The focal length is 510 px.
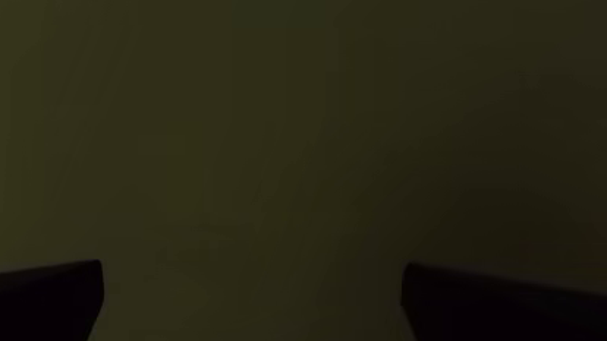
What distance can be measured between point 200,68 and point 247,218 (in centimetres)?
13.0

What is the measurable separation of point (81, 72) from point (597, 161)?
0.480m

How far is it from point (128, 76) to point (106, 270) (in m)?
0.173

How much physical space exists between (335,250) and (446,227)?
10.5cm

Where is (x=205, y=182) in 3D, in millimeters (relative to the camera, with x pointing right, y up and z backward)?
(-76, -9, -392)

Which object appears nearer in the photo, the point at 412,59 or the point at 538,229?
the point at 412,59

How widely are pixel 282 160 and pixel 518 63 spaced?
0.703 feet

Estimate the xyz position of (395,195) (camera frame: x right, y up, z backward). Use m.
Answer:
(0.078, -0.021, -0.425)

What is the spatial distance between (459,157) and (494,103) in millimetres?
55

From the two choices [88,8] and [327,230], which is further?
[327,230]

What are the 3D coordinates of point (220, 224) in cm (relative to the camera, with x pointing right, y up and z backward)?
(-6.7, -4.5, -41.0)

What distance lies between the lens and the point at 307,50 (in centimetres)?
36.1

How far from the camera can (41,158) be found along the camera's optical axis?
0.360 metres

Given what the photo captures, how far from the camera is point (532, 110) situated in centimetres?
41.6

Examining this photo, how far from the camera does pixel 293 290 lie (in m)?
0.450

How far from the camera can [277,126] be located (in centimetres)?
38.2

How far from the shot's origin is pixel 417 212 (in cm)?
43.6

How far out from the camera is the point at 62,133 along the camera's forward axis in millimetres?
355

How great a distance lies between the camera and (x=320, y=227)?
1.397 feet

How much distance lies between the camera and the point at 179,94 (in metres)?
0.359
